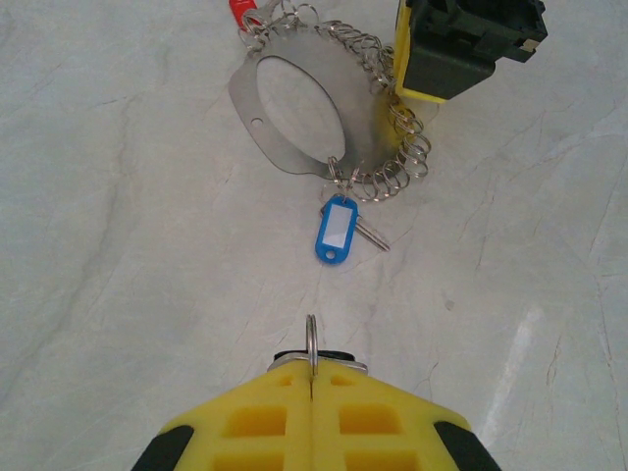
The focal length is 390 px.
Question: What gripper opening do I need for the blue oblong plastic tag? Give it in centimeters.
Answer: 2.1 cm.

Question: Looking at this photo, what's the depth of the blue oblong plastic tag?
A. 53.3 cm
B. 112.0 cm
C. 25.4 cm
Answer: C

